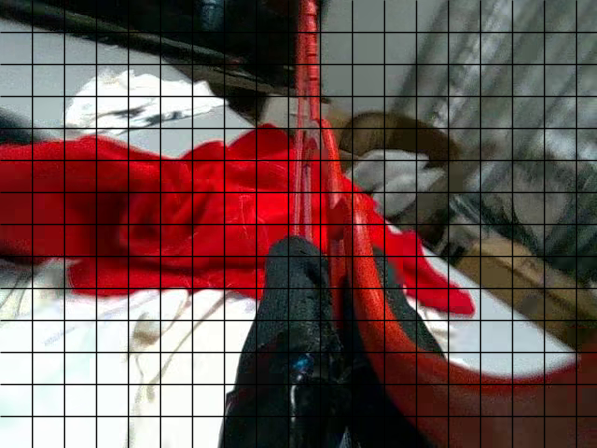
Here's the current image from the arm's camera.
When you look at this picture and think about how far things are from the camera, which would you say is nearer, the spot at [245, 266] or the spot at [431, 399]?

The spot at [431, 399], it seems.

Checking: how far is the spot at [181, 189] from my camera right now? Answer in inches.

Roughly 11.8 inches.

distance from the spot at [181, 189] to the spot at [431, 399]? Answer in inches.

They're about 10.7 inches apart.

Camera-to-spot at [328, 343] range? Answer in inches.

2.5 inches.

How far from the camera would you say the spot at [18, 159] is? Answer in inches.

It's roughly 9.9 inches from the lens.

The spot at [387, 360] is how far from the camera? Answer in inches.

2.5 inches from the camera.

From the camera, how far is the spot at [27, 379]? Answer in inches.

I'd say 7.9 inches.

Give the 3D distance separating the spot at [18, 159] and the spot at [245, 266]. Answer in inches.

Straight line: 6.7 inches.

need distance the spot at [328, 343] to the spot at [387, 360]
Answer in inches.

Best guess: 0.4 inches.

